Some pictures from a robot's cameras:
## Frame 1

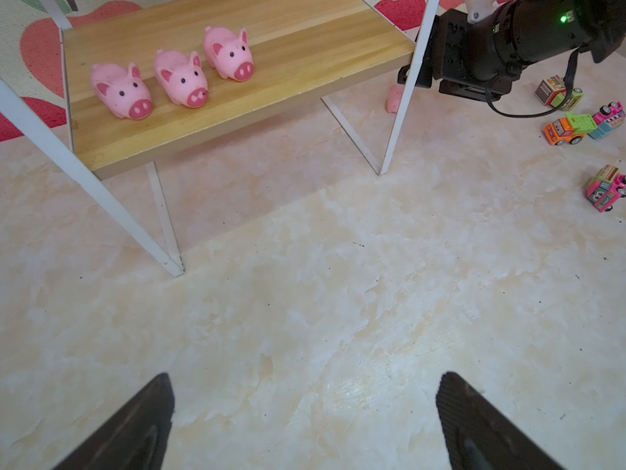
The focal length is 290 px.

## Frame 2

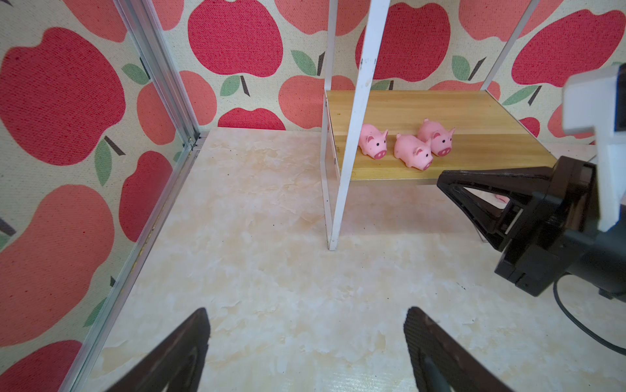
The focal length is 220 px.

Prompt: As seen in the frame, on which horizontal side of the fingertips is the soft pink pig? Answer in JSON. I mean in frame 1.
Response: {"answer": "left"}

